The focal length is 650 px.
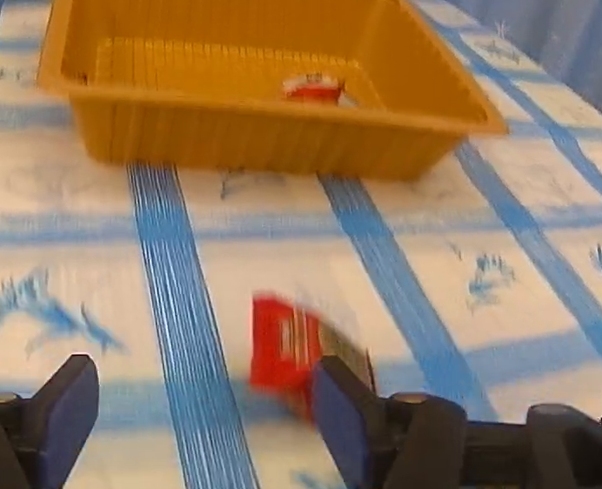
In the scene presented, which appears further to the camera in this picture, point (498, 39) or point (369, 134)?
point (498, 39)

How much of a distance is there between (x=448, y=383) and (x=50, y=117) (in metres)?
0.285

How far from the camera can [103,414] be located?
0.782ft

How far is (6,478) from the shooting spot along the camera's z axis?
71mm

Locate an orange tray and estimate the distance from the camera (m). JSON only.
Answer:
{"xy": [269, 148], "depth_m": 0.370}

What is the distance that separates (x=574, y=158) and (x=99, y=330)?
413mm

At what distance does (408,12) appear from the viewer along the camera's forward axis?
1.577ft

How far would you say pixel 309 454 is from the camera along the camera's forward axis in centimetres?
24.7

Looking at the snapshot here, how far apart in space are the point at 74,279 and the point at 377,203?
190 mm

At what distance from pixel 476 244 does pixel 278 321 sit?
18.1cm

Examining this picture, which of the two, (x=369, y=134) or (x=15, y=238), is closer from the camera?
(x=15, y=238)

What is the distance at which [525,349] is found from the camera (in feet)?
1.059

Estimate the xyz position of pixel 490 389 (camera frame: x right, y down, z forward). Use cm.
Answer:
(9.1, 6.9, 29.7)

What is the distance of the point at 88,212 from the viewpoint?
0.327 metres

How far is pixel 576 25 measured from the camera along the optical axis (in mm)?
884

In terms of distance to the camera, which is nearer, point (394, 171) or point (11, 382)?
point (11, 382)

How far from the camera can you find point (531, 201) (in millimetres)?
439

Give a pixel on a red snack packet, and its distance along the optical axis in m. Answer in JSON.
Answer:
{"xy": [286, 361], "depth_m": 0.236}

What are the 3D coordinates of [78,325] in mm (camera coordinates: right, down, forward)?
(-95, 36, 269)
